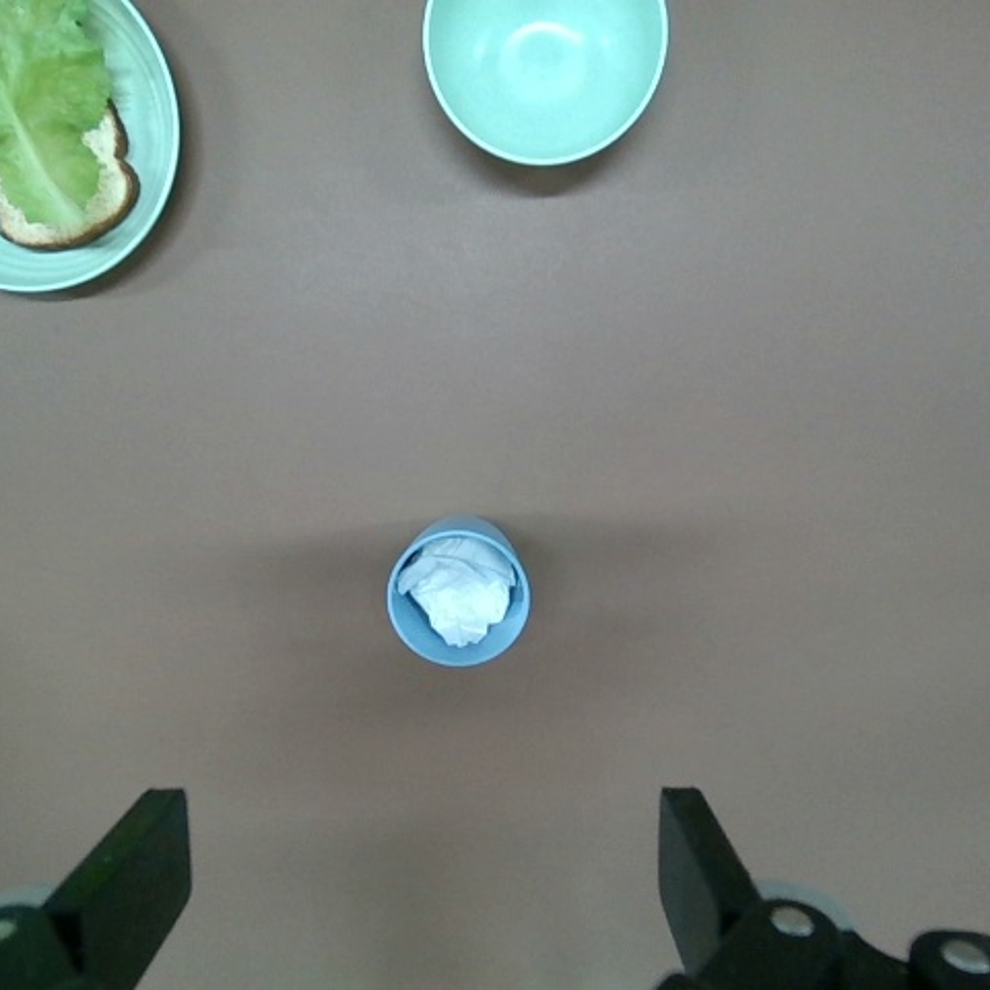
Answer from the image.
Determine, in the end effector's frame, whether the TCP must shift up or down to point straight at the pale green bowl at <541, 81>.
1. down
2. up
2
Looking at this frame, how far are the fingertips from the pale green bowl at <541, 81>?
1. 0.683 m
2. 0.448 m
2
